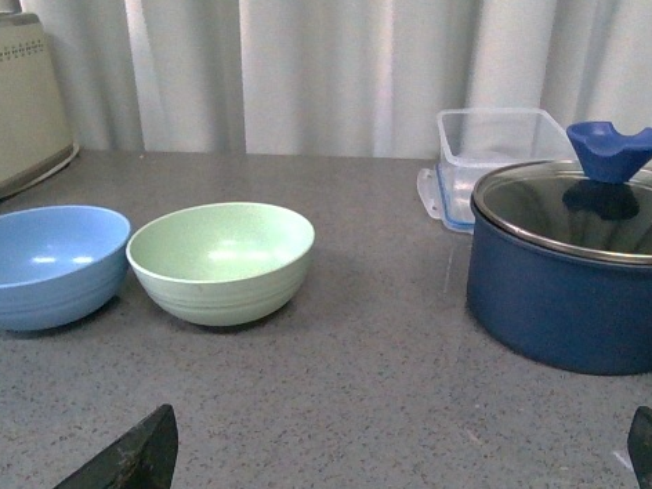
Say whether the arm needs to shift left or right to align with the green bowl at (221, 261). left
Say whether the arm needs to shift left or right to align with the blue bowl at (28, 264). left
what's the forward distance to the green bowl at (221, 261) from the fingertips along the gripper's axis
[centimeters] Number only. 33.4
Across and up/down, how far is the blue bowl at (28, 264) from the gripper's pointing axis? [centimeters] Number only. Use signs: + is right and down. (-26.5, 12.7)
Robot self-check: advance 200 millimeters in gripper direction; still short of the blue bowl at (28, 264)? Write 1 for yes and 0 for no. 1
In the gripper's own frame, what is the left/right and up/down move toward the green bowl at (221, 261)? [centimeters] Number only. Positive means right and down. (-11.3, 13.4)
